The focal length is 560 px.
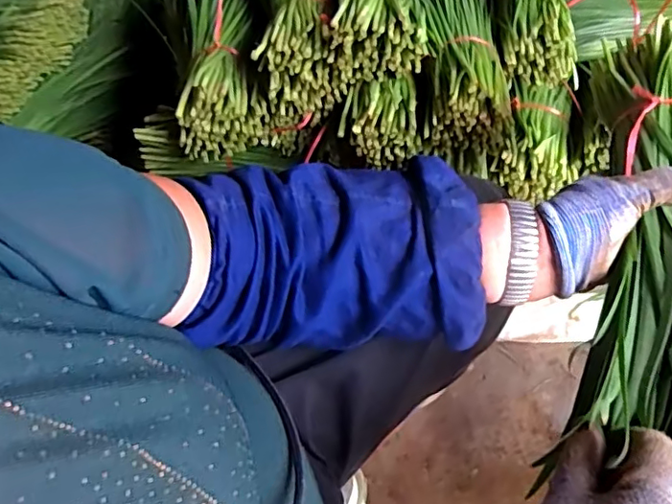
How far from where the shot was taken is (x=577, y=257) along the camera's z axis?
14.72 inches

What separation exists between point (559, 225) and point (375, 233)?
0.418 feet

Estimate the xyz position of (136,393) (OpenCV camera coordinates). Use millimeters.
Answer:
(-83, 58, 260)

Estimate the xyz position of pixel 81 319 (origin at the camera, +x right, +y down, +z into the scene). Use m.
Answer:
(-0.105, 0.026, 0.254)

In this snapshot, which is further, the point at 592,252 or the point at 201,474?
the point at 592,252

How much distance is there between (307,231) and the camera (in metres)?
0.376

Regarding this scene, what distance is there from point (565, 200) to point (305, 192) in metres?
0.184

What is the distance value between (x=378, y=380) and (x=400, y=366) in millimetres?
20

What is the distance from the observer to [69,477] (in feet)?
0.751

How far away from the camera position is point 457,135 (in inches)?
23.37

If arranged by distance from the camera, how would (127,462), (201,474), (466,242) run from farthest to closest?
(466,242) → (201,474) → (127,462)

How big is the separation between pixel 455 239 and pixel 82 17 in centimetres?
97.2

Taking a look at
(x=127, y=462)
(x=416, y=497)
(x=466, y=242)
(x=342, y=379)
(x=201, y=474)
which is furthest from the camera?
(x=416, y=497)

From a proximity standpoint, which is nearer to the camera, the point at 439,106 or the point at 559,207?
the point at 559,207

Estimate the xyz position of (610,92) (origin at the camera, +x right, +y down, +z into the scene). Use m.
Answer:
(0.245, -0.142, 0.464)

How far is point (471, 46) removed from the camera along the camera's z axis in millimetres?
581

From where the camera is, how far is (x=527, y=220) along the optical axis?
0.381 meters

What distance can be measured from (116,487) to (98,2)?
41.63 inches

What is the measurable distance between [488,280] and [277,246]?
0.471 feet

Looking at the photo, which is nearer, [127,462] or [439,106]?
[127,462]

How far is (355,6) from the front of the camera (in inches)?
22.29

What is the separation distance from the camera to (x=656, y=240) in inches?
14.92

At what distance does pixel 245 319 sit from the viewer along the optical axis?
0.379 meters
